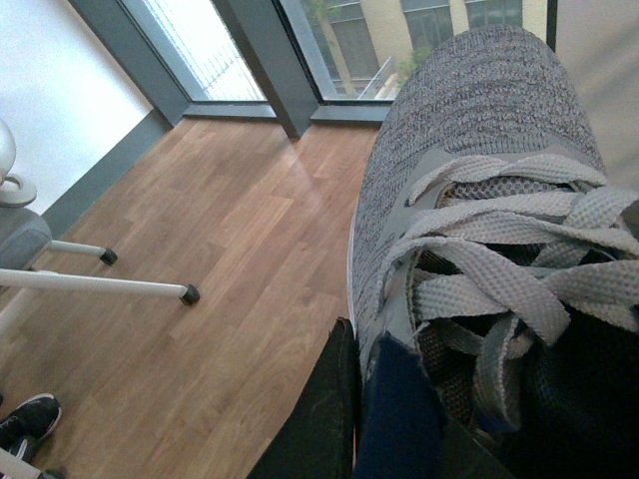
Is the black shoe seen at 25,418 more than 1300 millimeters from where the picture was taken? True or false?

False

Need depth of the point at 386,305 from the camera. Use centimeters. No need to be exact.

8 centimeters

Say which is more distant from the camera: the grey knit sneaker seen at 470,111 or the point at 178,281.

The point at 178,281

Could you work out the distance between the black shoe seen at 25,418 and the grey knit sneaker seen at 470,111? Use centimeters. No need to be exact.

121 centimeters

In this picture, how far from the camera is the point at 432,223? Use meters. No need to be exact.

0.08 meters

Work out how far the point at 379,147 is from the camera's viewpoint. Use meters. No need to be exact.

0.13 meters

